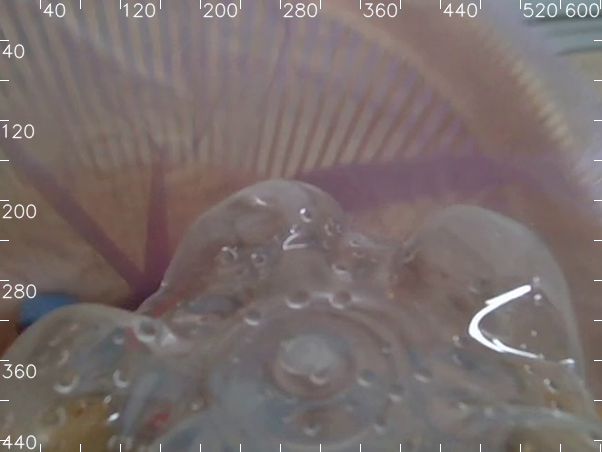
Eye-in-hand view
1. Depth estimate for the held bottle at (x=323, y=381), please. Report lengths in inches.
About 2.5 inches
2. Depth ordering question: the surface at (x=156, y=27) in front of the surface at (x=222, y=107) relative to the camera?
Yes
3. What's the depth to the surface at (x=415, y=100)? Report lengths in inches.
About 5.4 inches
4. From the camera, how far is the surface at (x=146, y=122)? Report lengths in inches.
About 7.3 inches
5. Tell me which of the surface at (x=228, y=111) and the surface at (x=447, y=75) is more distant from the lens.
The surface at (x=228, y=111)
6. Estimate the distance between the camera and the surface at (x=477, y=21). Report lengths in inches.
About 4.7 inches
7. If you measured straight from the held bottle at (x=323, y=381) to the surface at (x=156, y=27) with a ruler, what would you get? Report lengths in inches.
About 4.7 inches
